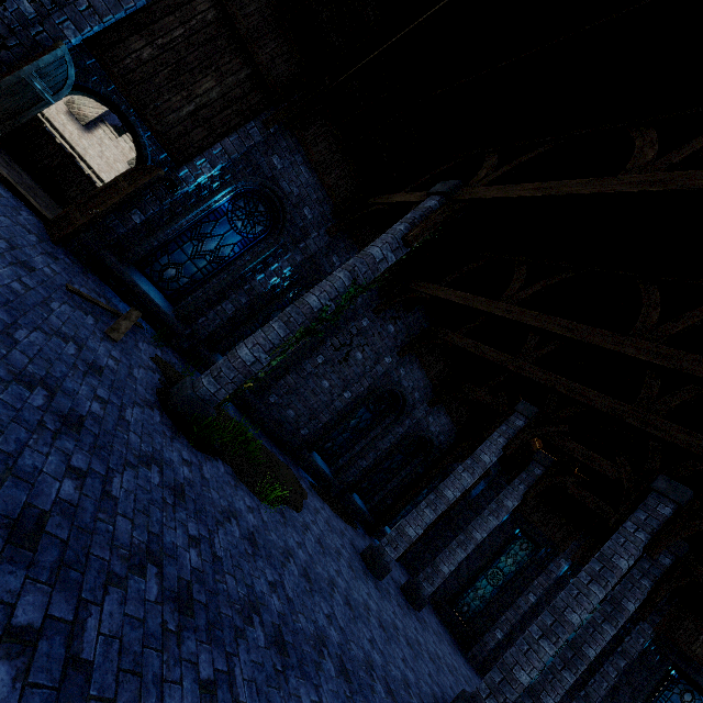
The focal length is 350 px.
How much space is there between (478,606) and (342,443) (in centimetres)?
979

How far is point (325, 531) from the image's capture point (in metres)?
9.34

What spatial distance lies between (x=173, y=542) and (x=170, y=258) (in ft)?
24.4

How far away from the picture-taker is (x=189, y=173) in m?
8.20

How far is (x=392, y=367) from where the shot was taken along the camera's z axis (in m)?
13.0

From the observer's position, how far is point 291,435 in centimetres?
1200

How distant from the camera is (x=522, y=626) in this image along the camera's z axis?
14.0 meters

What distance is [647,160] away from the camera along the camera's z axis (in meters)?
4.75

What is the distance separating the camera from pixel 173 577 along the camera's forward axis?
3305mm

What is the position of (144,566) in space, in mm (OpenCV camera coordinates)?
(-1827, 1895, 3102)

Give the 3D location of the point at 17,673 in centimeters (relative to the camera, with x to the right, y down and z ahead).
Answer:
(-175, 168, 183)

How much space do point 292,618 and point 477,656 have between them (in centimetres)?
1378

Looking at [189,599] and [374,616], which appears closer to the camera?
[189,599]

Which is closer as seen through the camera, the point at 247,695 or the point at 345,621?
the point at 247,695

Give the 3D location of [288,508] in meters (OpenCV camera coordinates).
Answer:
(-1.43, 3.55, 7.97)

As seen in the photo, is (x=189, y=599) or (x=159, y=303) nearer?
(x=189, y=599)

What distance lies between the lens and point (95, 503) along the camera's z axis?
313cm

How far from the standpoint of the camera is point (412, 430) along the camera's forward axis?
575 inches

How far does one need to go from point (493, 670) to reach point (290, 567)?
5.61m

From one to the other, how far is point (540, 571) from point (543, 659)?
9.05 metres

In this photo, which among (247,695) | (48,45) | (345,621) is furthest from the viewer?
(48,45)

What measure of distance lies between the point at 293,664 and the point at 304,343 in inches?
316

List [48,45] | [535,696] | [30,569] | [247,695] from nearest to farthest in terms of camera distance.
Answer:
[30,569]
[247,695]
[48,45]
[535,696]
